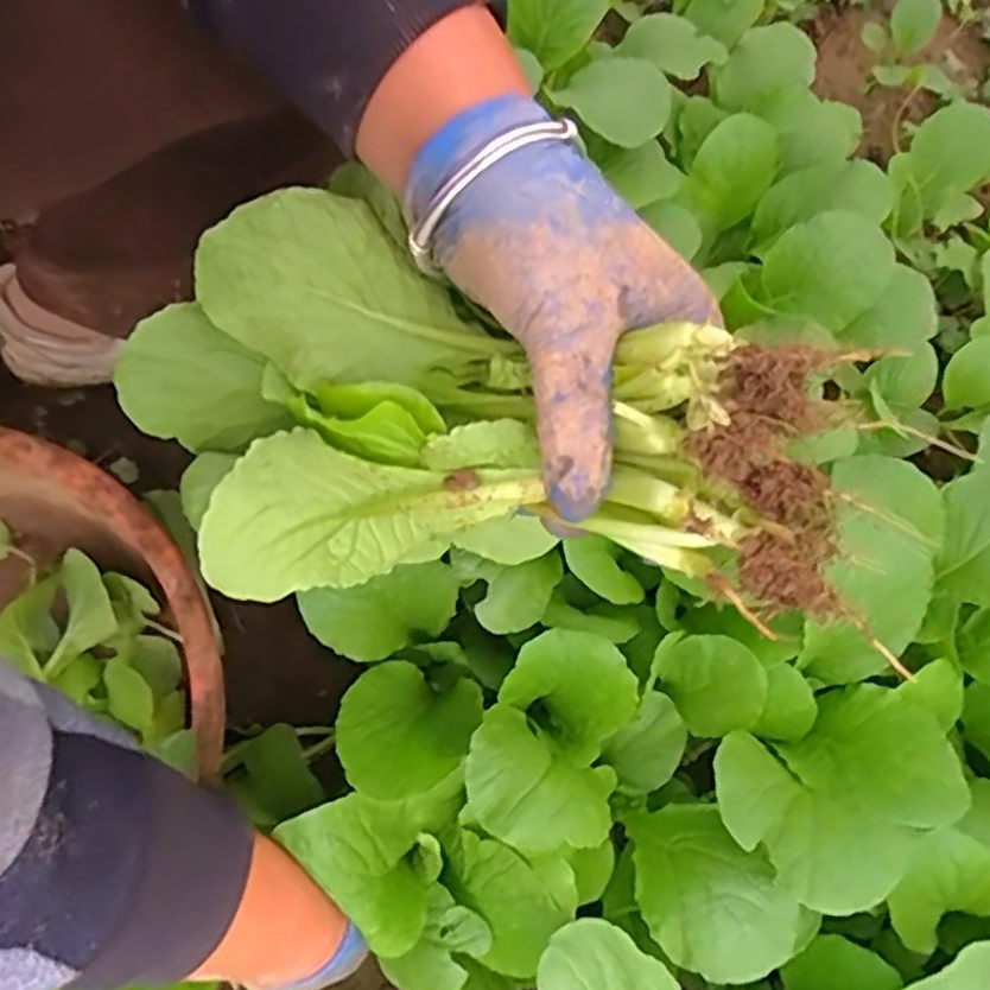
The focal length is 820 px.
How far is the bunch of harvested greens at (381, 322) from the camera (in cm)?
28.9
